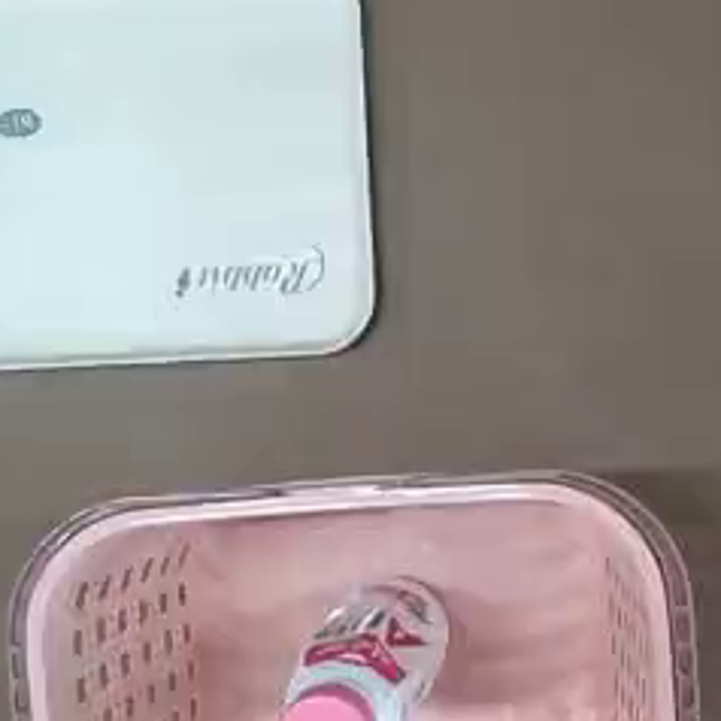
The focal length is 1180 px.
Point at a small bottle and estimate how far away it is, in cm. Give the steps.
Pixel: (368, 671)
Endpoints: (307, 645), (408, 712)
Apparent span = sqrt((408 - 307)^2 + (712 - 645)^2) = 121 px
Actual span: about 5.7 cm
Distance = focal length * actual span / apparent span = 1180 * 5.7 / 121 = 55.6 cm
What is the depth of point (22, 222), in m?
0.67
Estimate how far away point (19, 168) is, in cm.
66.9
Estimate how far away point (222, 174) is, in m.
0.67
